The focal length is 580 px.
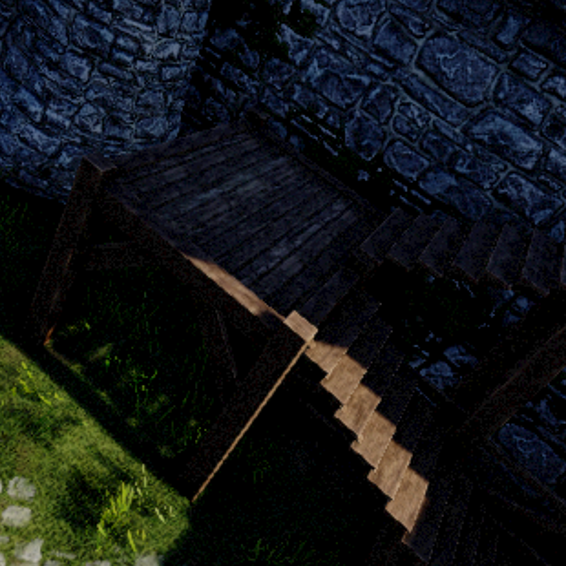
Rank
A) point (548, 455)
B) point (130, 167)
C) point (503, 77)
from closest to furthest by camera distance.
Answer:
point (130, 167), point (503, 77), point (548, 455)

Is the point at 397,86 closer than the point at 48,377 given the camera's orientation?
No

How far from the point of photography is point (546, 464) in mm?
11589

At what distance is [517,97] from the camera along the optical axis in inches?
361

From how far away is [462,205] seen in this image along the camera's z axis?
33.7 ft

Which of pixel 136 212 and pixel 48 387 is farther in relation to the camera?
pixel 48 387

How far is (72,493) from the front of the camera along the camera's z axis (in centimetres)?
739

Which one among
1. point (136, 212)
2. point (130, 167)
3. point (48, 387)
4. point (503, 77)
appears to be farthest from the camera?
point (503, 77)

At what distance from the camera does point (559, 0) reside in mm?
8089

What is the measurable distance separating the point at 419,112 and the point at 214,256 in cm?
523

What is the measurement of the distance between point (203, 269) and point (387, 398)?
9.59 ft

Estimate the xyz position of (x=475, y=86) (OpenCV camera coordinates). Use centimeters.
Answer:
(313, -325, 937)

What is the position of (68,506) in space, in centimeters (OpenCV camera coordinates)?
(-256, 257, 725)

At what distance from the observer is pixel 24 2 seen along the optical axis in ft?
30.8

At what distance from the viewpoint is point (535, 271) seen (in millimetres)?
7201

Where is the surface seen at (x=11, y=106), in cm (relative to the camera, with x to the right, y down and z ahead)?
(-497, -324, 1003)

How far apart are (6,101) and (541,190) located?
9.48 meters

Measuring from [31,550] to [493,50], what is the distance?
9.27 metres

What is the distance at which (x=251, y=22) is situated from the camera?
1058cm

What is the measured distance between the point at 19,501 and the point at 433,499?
16.0ft

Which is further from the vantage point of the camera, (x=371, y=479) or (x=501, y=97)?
(x=501, y=97)

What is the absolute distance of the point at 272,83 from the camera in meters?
10.9

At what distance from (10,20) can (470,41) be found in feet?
27.1
